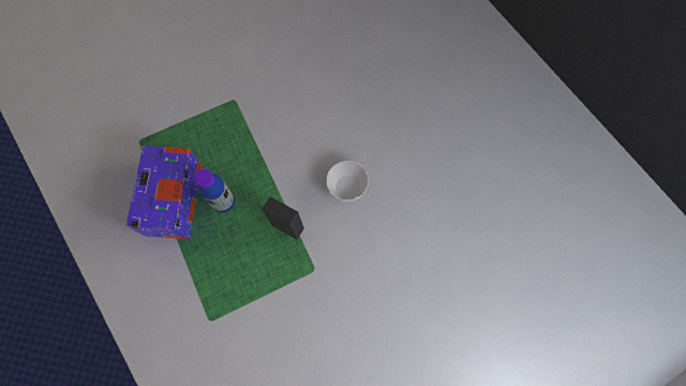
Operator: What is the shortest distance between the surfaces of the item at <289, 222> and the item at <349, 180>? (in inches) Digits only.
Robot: 3
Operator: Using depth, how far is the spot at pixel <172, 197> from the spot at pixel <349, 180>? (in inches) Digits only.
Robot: 13
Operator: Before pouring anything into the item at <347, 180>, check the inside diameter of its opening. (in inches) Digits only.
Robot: 3
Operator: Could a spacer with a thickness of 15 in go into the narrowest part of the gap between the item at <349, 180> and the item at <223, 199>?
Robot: No
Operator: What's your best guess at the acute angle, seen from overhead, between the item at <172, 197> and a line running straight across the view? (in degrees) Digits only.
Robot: 86
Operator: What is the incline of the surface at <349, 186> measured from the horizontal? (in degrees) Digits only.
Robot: 0
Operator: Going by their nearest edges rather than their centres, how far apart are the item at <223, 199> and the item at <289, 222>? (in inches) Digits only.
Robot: 3
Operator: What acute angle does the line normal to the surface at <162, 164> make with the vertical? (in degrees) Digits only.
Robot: 0
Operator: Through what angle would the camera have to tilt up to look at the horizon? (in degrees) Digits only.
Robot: 72
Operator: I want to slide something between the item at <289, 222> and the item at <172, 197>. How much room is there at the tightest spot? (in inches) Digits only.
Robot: 6
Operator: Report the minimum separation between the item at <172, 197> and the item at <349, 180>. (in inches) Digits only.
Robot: 10
